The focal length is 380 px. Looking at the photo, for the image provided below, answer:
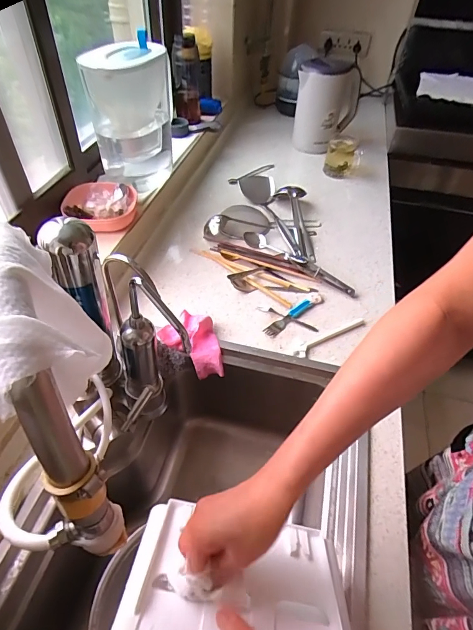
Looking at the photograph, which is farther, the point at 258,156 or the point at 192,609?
the point at 258,156

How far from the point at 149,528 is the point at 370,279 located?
0.648 m

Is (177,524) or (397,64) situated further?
(397,64)

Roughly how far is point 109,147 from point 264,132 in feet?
2.432

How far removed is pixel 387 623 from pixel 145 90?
3.116ft

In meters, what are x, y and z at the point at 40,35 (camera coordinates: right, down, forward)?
(-0.318, -0.453, 0.623)

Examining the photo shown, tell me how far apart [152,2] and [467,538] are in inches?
46.14

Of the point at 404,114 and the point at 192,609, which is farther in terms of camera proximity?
the point at 404,114

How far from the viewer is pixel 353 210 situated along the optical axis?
3.490 ft

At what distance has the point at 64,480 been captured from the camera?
21.4 centimetres

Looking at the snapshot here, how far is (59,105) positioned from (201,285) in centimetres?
43.1

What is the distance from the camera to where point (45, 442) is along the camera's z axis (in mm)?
207

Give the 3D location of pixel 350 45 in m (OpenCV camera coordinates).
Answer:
(0.480, -1.142, 1.672)

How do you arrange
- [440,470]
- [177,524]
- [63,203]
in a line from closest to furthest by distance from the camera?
[177,524] < [440,470] < [63,203]

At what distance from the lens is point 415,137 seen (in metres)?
1.249

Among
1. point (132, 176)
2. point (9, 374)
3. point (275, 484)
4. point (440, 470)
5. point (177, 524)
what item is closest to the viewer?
point (9, 374)

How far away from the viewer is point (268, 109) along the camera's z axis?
1.477m

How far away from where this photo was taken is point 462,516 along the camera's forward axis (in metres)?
0.430

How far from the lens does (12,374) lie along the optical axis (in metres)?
0.185

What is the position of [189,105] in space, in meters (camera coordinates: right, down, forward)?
(-0.141, -0.628, 1.162)

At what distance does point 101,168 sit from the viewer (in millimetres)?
876

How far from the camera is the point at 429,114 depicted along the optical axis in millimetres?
1267

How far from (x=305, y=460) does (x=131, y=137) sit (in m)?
0.725
